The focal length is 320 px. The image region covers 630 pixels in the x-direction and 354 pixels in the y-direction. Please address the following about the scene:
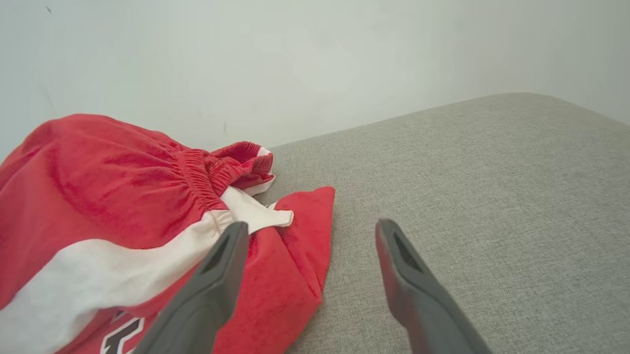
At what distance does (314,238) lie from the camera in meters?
0.210

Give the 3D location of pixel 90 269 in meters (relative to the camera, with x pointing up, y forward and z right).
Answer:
(-0.042, 0.143, -0.103)

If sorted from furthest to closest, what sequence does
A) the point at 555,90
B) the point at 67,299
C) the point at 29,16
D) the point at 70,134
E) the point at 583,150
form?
the point at 555,90
the point at 29,16
the point at 583,150
the point at 70,134
the point at 67,299

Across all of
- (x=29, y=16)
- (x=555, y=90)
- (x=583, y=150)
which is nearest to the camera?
(x=583, y=150)

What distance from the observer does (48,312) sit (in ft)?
0.468

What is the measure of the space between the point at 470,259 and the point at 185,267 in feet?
0.547

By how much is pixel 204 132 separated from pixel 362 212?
1.412ft

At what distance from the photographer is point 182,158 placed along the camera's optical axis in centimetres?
21.7

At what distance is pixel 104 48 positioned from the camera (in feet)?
1.745

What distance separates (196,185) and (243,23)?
40.2 centimetres

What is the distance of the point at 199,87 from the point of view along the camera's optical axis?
1.844 feet

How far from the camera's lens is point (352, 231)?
23.3 centimetres

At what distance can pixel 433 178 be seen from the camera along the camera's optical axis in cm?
27.3

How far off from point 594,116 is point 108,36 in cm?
66.0

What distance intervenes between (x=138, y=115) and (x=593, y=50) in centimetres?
79.4

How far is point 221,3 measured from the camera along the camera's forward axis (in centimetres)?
51.4

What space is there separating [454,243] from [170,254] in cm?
17.2

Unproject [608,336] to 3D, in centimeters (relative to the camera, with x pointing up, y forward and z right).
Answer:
(-7.6, 13.4, 14.2)

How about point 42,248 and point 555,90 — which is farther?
point 555,90

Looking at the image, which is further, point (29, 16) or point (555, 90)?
point (555, 90)

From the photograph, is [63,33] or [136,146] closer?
[136,146]

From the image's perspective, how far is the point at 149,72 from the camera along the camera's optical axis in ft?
1.806

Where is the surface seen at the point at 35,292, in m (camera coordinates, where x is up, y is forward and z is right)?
(-0.054, 0.145, -0.133)
